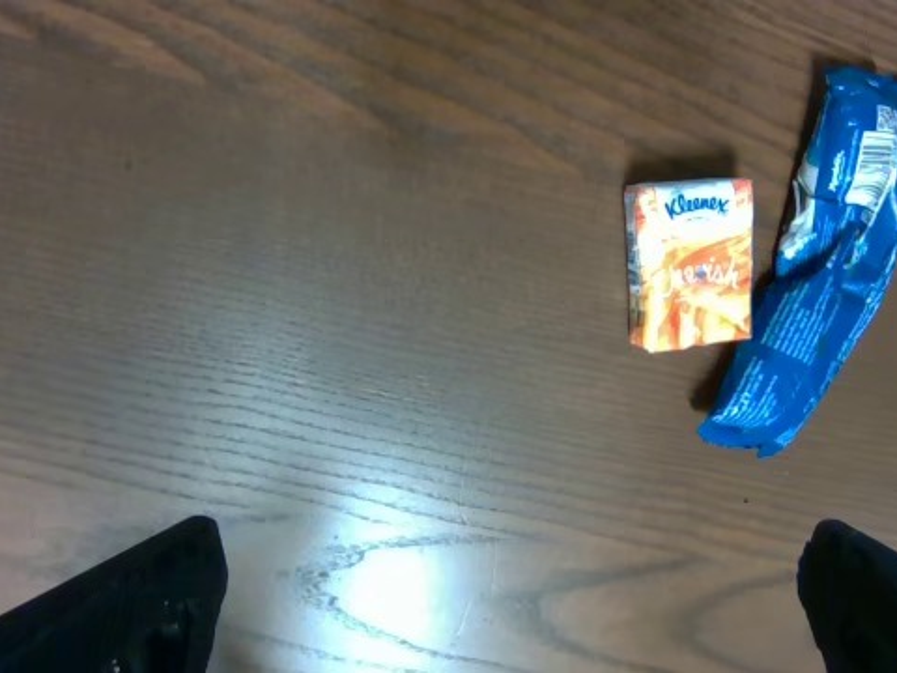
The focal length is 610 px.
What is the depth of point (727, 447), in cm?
32.5
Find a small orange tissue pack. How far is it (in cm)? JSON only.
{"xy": [688, 217], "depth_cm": 26.1}
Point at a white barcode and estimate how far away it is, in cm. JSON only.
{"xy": [875, 169], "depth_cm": 27.2}
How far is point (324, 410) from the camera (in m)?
0.277
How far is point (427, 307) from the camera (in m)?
0.276
